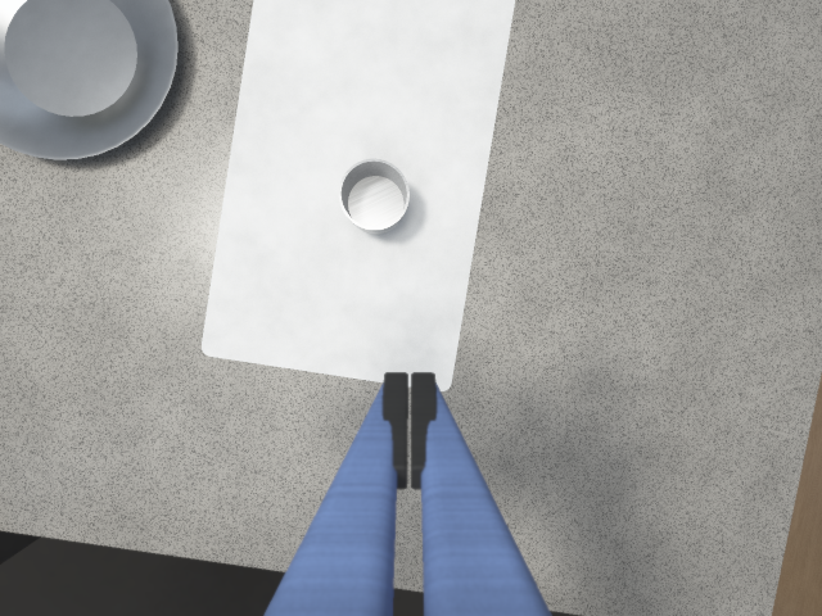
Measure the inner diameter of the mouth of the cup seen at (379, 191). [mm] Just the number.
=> 51
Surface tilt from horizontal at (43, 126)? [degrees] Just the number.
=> 21
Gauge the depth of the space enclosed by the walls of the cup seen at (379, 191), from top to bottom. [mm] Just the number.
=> 32
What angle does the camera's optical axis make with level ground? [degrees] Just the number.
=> 87
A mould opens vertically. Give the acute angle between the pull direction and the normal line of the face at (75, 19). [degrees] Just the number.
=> 0
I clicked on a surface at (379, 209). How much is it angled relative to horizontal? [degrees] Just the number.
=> 0
